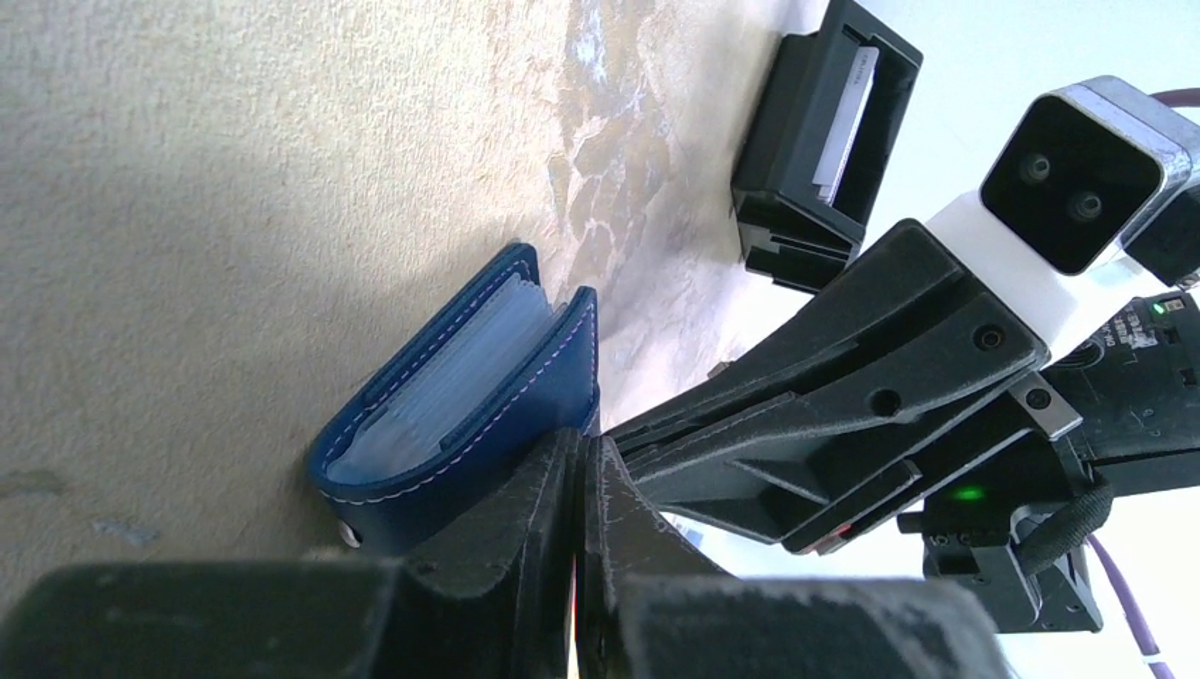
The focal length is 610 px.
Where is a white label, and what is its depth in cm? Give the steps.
Location: (846, 105)
Opposite edges: (820, 199), (870, 47)
Size in pixels = sqrt((870 - 820)^2 + (199 - 47)^2) = 160 px
Actual size ≈ 9.3 cm
Distance = focal length * actual size / size in pixels = 610 * 9.3 / 160 = 35.5 cm
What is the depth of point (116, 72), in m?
0.06
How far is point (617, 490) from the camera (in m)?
0.10
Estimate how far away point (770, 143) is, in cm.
33.2
